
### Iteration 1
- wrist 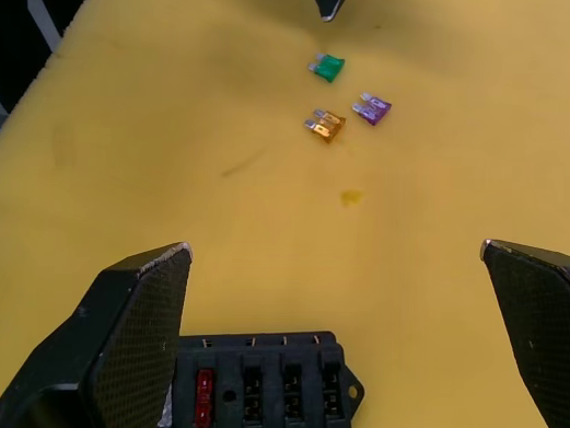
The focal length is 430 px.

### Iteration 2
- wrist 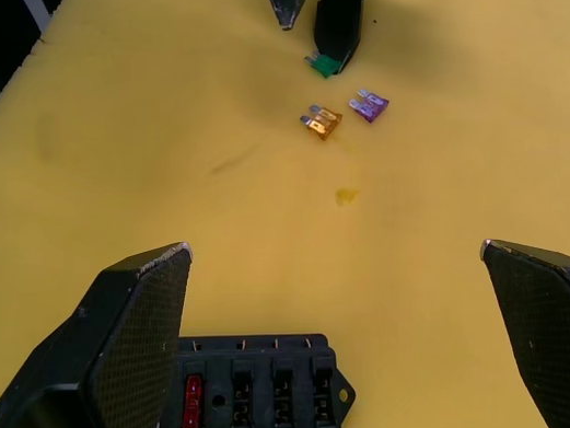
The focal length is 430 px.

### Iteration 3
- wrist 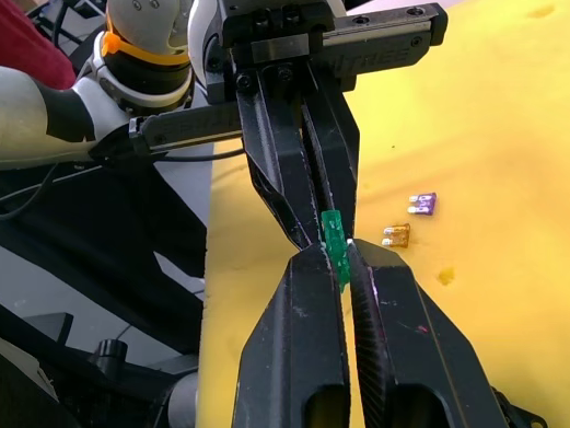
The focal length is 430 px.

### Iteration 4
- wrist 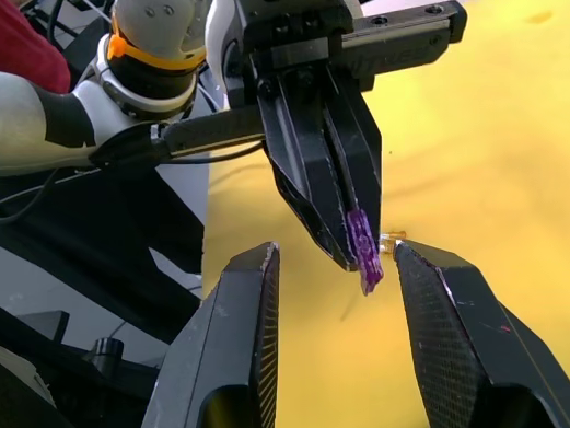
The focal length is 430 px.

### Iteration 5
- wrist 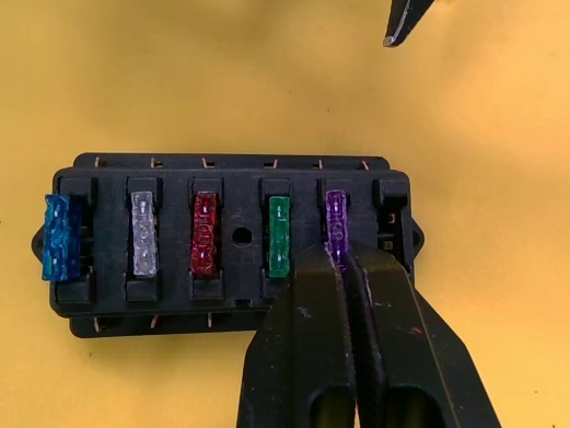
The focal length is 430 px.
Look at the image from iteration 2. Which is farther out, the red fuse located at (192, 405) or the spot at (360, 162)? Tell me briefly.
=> The spot at (360, 162) is farther.
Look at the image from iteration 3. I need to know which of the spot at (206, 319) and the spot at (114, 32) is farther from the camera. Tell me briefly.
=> The spot at (206, 319) is the farther one.
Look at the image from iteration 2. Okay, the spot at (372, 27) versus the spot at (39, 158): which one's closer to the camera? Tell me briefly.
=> Closer: the spot at (39, 158)
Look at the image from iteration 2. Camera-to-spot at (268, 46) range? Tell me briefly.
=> 9.8 inches or so.
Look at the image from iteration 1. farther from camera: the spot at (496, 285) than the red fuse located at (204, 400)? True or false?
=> False.
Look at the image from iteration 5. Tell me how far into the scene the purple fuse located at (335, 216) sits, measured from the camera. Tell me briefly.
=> I'd say 4.3 inches.
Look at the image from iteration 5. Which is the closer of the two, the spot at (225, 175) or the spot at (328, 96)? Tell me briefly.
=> The spot at (225, 175), it seems.
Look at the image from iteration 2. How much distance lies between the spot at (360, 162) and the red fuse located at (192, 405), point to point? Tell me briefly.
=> Straight line: 5.6 inches.
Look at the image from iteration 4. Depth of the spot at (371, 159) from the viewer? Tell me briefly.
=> The spot at (371, 159) sits about 4.8 inches away.
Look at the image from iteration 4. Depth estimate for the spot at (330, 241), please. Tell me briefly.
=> About 4.3 inches from the camera.
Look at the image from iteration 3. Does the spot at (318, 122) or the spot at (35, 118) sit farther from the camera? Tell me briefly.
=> Looks like the spot at (35, 118).
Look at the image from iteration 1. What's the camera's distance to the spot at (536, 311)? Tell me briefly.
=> Somewhere near 3.1 inches.
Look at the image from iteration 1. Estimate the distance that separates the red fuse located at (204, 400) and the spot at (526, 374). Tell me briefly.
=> Around 4.1 inches.
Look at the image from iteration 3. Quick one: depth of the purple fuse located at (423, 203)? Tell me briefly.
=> Depth: 11.8 inches.
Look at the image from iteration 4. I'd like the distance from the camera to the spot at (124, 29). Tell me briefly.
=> The camera is 9.7 inches from the spot at (124, 29).
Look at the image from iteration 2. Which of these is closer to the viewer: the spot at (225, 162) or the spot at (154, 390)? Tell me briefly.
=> the spot at (154, 390)
